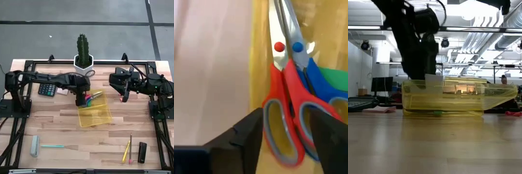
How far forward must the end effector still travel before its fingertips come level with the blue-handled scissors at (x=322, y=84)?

Still 30 millimeters.

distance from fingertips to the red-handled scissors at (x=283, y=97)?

24 millimeters.

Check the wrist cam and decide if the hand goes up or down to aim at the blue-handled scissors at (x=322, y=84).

The gripper should go up.

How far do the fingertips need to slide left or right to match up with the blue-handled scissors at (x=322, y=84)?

Best guess: 30 millimeters to the right.

